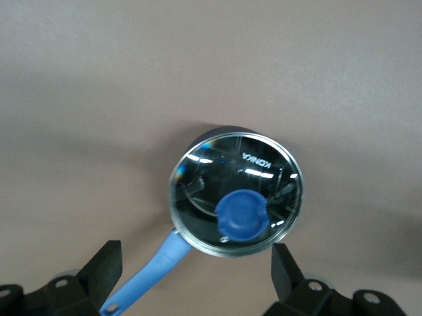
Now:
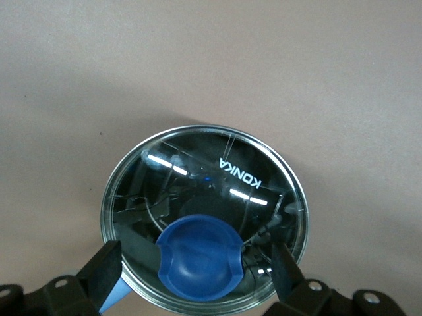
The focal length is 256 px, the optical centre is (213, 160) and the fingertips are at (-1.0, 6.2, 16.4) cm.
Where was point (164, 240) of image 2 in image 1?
[220, 208]
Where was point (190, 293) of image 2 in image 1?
[239, 237]
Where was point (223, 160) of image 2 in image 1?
[245, 153]
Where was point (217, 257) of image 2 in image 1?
[252, 213]
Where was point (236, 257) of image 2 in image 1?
[263, 211]
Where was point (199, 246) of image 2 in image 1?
[241, 208]
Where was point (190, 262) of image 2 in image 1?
[236, 218]
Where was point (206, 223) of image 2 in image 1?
[244, 193]
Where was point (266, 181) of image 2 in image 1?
[273, 162]
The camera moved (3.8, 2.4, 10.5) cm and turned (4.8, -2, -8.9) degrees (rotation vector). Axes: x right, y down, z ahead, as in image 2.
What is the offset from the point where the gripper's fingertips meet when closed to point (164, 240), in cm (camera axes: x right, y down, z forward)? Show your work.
In image 1: (220, 208)
Lens distortion: small
With the camera's turn undone = (220, 208) rotated by (-4.8, 2, 8.9) degrees = (220, 232)
Disparity in x = 220 − 164 = 56 px
Pixels from centre = 220 − 213 = 7 px
Depth = (focal length × move right − pixels from centre × move ahead) ÷ disparity = (256 × 3.8 − 7 × 10.5) ÷ 56 = (972.8 − 73.5) ÷ 56 = 899.3 ÷ 56 = 16.1 cm
Right of the camera = (x − centre x) × depth ÷ focal length = (164 − 213) × 16.1 ÷ 256 = -3.1 cm
Down from the camera = (y − centre y) × depth ÷ focal length = (240 − 160) × 16.1 ÷ 256 = 5.0 cm
From the fingertips = (right, down, depth) − fingertips = (-3.1, 5.0, 16.1) − (-1.0, 6.2, 16.4) = (-2.1, -1.2, -0.3) cm
Between the fingers? maybe
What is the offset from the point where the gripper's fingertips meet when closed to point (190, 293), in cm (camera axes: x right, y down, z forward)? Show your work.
In image 1: (239, 237)
Lens distortion: small
With the camera's turn undone = (239, 237) rotated by (-4.8, 2, 8.9) degrees = (235, 265)
Disparity in x = 235 − 190 = 45 px
Pixels from centre = 235 − 213 = 22 px
Depth = (focal length × move right − pixels from centre × move ahead) ÷ disparity = (256 × 3.8 − 22 × 10.5) ÷ 45 = (972.8 − 231) ÷ 45 = 741.8 ÷ 45 = 16.5 cm
Right of the camera = (x − centre x) × depth ÷ focal length = (190 − 213) × 16.5 ÷ 256 = -1.5 cm
Down from the camera = (y − centre y) × depth ÷ focal length = (293 − 160) × 16.5 ÷ 256 = 8.6 cm
From the fingertips = (right, down, depth) − fingertips = (-1.5, 8.6, 16.5) − (-1.0, 6.2, 16.4) = (-0.5, 2.4, 0.1) cm
Between the fingers? no
